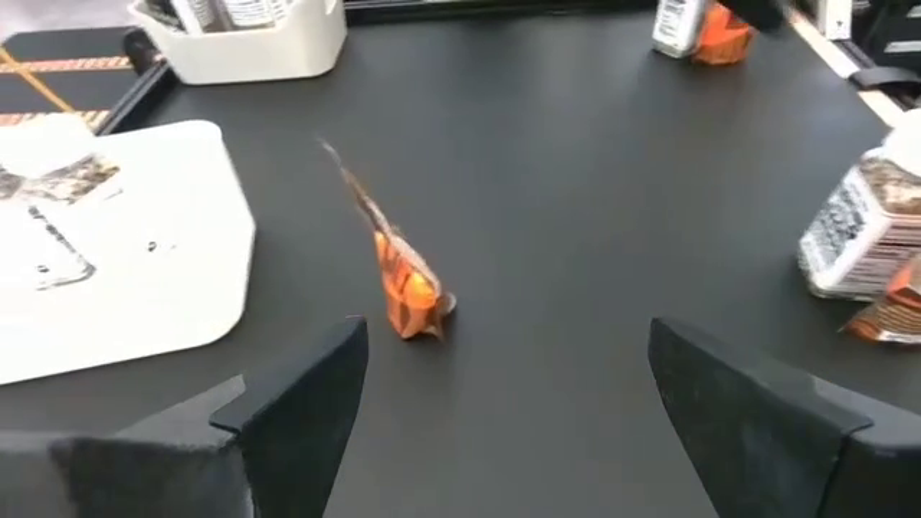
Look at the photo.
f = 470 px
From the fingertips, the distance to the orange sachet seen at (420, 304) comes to 14.3cm.
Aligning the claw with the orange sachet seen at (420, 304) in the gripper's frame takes 3.4cm left and 5.0cm down.
